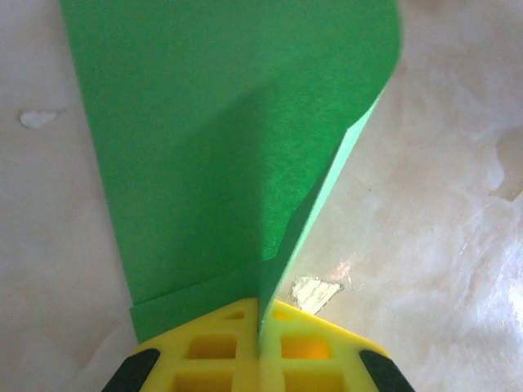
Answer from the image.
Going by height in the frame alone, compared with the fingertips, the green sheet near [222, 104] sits higher.
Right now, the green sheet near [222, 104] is 0.065 meters from the gripper tips.
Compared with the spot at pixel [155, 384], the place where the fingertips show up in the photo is higher.
